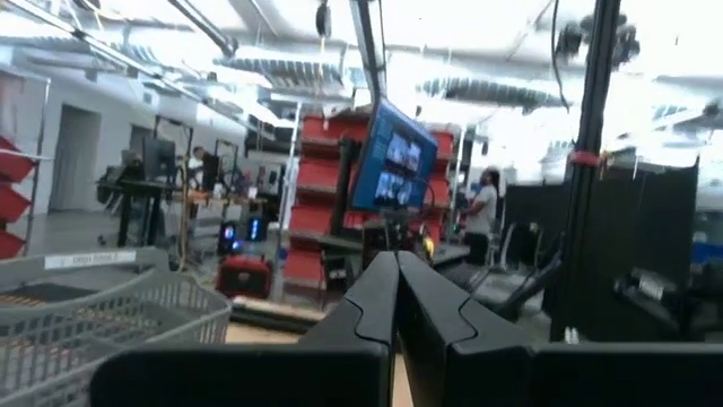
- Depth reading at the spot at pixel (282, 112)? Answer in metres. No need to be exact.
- 5.3 m
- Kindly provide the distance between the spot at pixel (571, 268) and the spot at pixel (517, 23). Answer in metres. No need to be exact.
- 3.8 m
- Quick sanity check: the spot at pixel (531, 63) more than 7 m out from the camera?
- No
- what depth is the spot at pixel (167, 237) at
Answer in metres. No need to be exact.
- 4.1 m
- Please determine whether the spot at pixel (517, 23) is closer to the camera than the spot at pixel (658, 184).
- No
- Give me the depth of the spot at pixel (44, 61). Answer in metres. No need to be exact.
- 4.2 m
